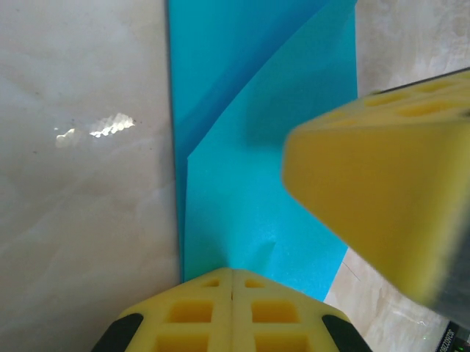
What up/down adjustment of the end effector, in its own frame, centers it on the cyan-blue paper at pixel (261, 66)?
up 0.064 meters
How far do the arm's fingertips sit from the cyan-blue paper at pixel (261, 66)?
around 0.070 meters
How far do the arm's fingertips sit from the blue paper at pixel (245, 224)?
around 0.020 meters
